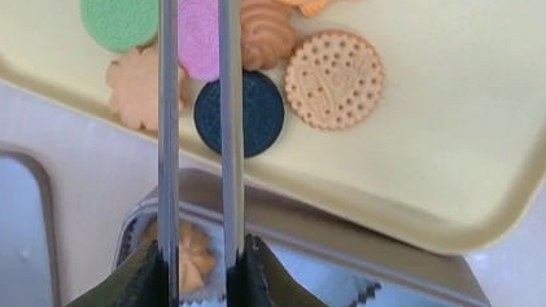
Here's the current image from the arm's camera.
the tan cookie at (333, 79) width, estimated: 48 millimetres
the tan cookie at (333, 79) depth estimate: 251 millimetres
distance from the swirl cookie at (267, 34) to the tan cookie at (333, 79): 41 millimetres
camera range to the yellow tray: 239 millimetres
